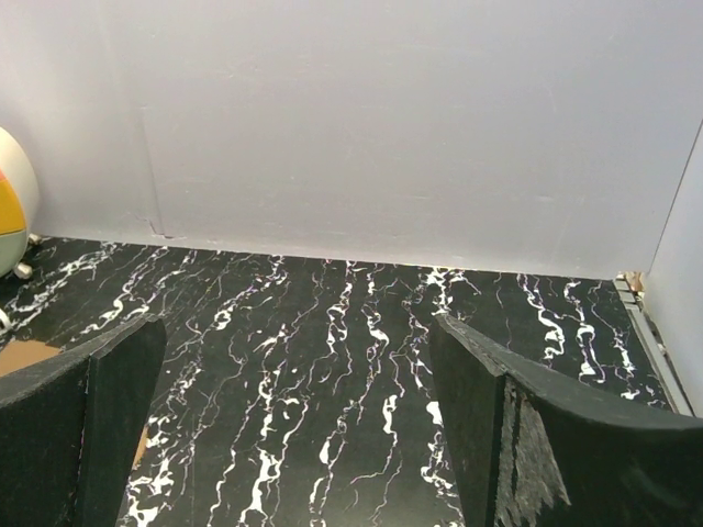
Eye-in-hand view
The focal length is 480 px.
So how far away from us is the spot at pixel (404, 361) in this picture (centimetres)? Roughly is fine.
Around 58 centimetres
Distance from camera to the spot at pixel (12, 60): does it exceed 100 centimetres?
No
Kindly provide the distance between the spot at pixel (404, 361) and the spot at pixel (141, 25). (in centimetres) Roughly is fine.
Around 60 centimetres
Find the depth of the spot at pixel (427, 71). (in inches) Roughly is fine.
Around 25 inches
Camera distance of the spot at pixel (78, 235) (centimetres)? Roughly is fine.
Around 87 centimetres
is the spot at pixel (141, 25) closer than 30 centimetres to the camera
No
